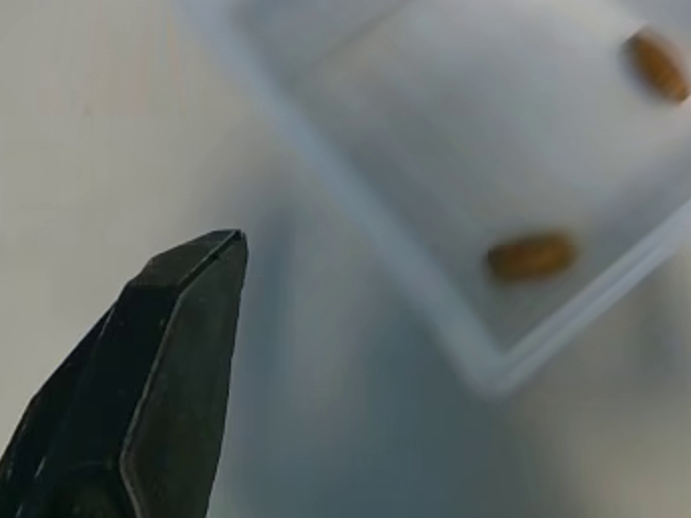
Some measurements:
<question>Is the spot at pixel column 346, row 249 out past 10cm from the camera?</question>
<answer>Yes.</answer>
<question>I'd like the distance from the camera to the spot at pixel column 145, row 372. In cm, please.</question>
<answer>I'd say 8.9cm.</answer>
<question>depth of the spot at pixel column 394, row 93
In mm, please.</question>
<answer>Looks like 177mm.</answer>
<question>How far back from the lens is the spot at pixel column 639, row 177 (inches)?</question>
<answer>The spot at pixel column 639, row 177 sits about 6.2in away.</answer>
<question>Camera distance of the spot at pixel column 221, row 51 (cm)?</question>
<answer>It's roughly 19.5cm from the lens.</answer>
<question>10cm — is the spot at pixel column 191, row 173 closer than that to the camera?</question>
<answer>No.</answer>
